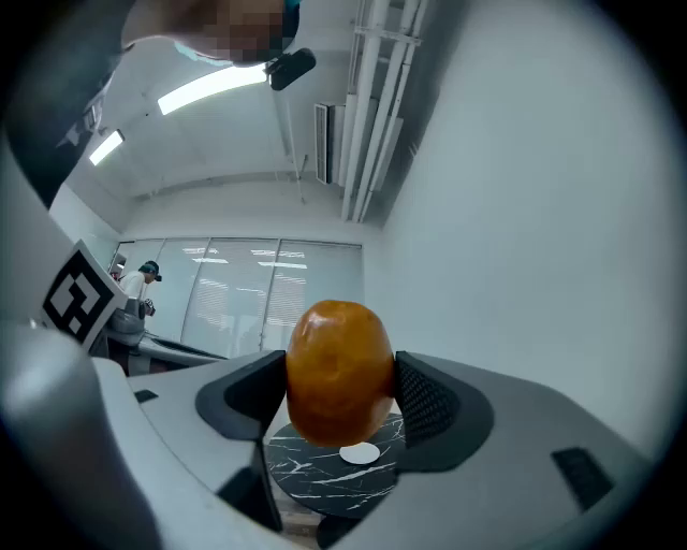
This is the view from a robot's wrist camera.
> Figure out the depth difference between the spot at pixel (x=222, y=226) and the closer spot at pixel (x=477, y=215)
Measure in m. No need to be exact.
1.4
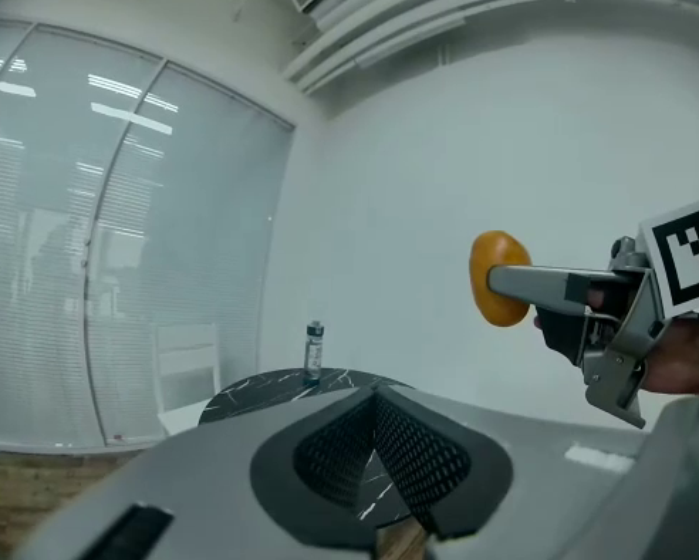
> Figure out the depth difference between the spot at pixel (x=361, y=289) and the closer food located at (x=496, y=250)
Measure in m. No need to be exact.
1.1
